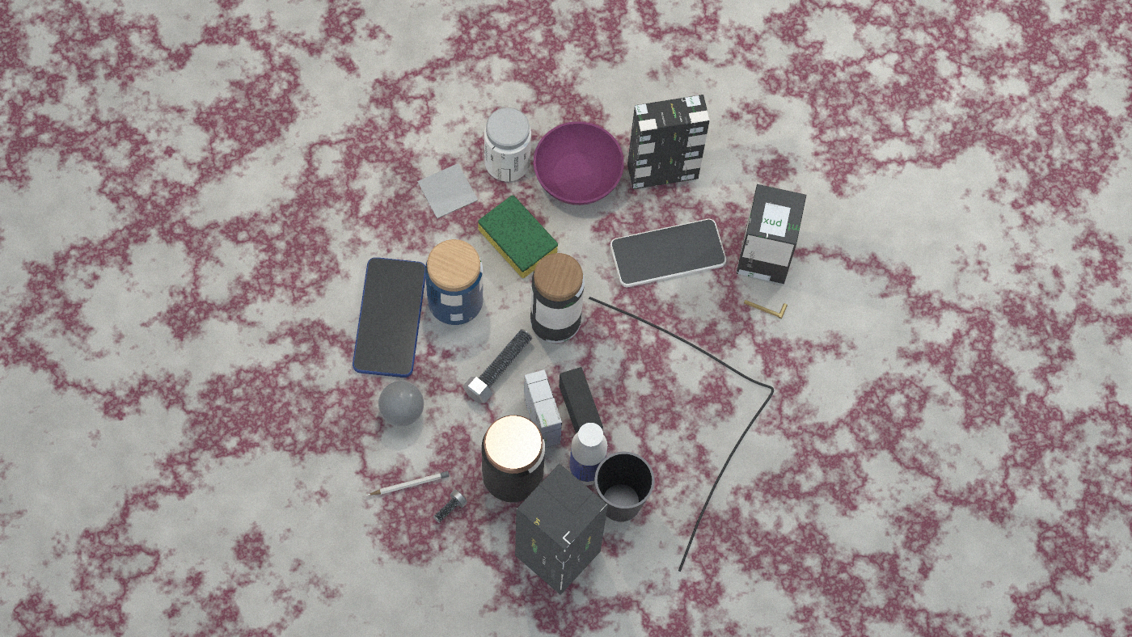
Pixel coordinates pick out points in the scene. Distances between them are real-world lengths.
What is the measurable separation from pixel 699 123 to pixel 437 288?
1.271ft

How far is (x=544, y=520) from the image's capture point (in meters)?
2.48

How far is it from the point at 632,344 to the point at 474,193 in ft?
0.96

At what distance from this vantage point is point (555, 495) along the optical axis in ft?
8.17

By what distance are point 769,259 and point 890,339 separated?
192 millimetres

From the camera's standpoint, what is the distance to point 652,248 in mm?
2814

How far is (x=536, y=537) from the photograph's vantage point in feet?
8.26

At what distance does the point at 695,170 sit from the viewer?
9.302ft

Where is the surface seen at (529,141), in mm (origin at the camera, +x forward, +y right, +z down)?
(2781, -47, -227)

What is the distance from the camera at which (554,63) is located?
9.586ft

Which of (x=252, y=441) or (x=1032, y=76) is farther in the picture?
(x=1032, y=76)

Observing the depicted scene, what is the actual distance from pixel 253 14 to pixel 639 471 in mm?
840

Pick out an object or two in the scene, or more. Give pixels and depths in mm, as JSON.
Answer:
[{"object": "box", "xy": [542, 407], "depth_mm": 2649}, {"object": "sponge", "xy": [517, 235], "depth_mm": 2793}]

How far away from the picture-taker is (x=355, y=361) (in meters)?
2.74

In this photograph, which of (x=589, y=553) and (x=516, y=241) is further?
(x=516, y=241)

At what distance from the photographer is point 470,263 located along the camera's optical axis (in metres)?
2.67

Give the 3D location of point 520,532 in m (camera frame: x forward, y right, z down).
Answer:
(2.553, -0.054, 0.251)

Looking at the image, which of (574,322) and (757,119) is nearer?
(574,322)
